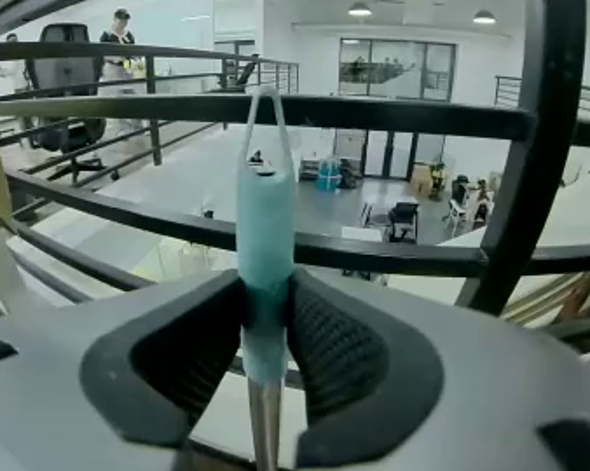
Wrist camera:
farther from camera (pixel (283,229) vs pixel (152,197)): pixel (152,197)
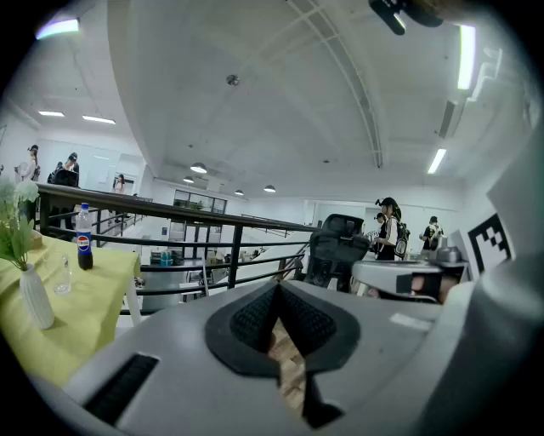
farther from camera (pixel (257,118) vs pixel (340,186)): pixel (340,186)
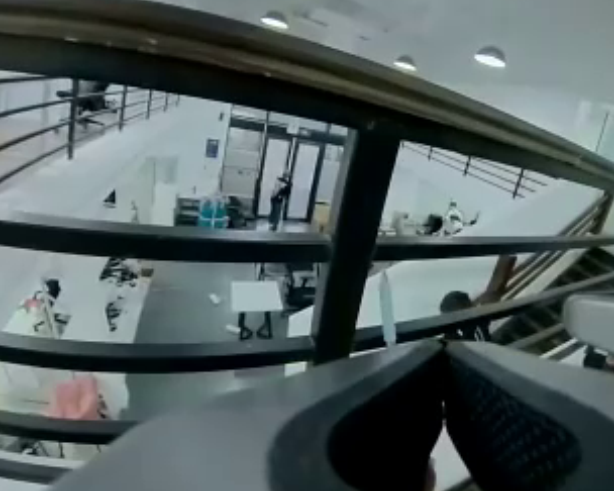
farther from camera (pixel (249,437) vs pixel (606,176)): pixel (606,176)
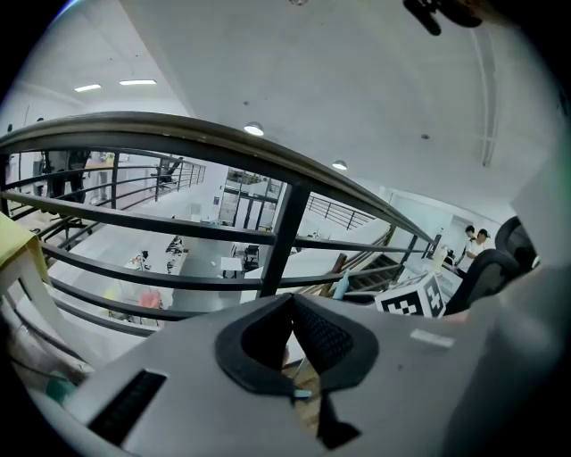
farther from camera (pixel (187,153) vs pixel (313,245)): pixel (313,245)
